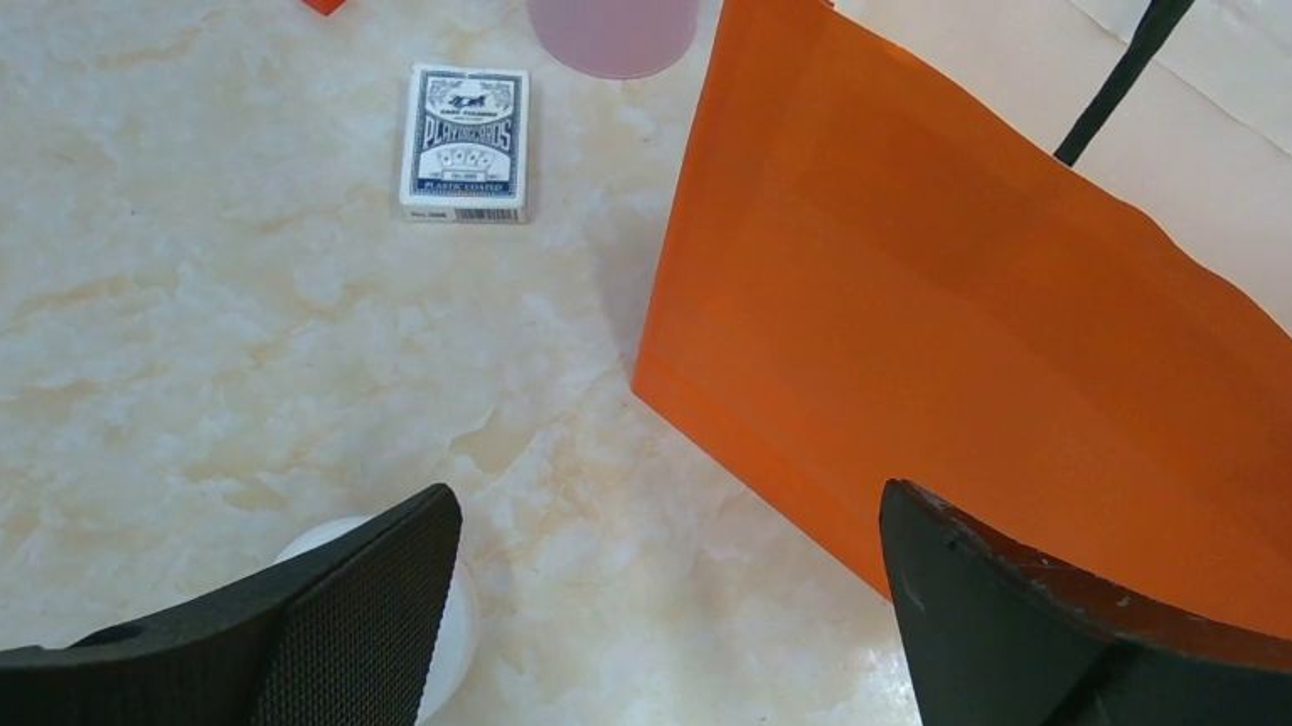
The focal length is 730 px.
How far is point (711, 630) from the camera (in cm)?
35.1
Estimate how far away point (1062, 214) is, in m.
0.133
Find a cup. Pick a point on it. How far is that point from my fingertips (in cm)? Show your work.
Where the fingertips would meet: pixel (668, 499), depth ~ 14.9 cm
Cup: pixel (613, 37), depth ~ 41.4 cm
Ahead = object depth - fingertip depth = 41.4 - 14.9 = 26.5 cm
Right of the fingertips ~ -3.1 cm
Down from the fingertips ~ -22.9 cm
Total distance = sqrt(ahead**2 + right**2 + down**2) = sqrt(26.5**2 + (-3.1)**2 + (-22.9)**2) = 35.2 cm
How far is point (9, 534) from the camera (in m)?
0.324
